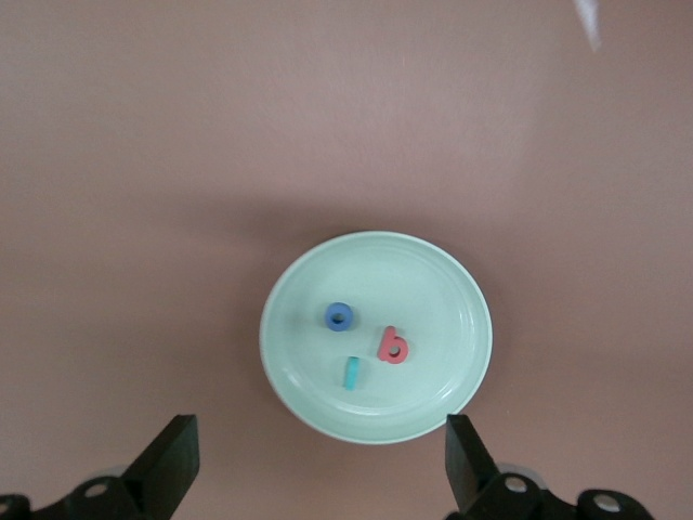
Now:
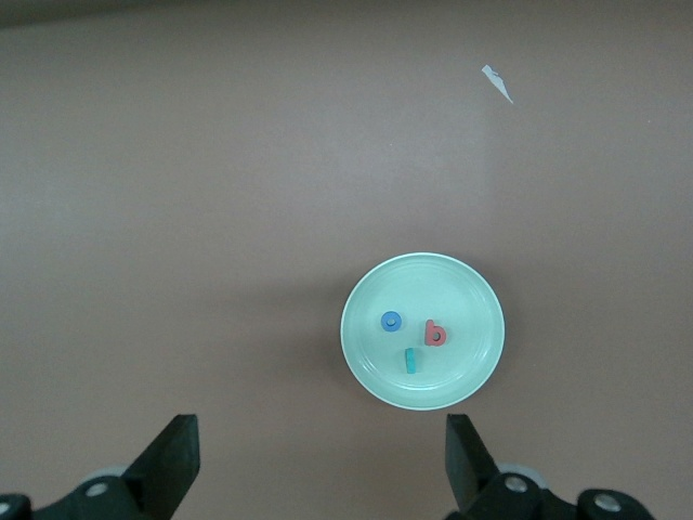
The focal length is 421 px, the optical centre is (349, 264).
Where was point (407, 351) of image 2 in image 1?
[351, 361]
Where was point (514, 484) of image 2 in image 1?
on the gripper
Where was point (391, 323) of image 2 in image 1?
[338, 319]
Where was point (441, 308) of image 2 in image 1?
[411, 314]
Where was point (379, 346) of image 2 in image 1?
[315, 345]
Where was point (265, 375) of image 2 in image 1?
[149, 348]
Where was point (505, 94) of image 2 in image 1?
[591, 31]
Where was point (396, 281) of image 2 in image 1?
[360, 264]
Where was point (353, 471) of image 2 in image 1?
[244, 489]
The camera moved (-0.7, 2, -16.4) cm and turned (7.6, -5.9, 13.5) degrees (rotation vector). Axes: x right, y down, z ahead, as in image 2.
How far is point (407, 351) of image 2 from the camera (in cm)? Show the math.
Match in image 1: (351, 361)
Lens distortion: small
Corrected for the turn = (351, 361) rotated by (-7.6, 5.9, -13.5) degrees = (426, 414)
Disparity in y = 414 − 351 = 63 px
Pixels from centre = 414 − 264 = 150 px
Depth = (focal length × move down − pixels from centre × move ahead) ÷ disparity = (421 × 2 − 150 × (-16.4)) ÷ 63 = (842 − (-2460)) ÷ 63 = 3302 ÷ 63 = 52.4 cm
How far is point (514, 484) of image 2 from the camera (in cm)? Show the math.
Match in image 1: it moves with the camera, so can't triangulate
Depth by eye ≈ 10.3 cm
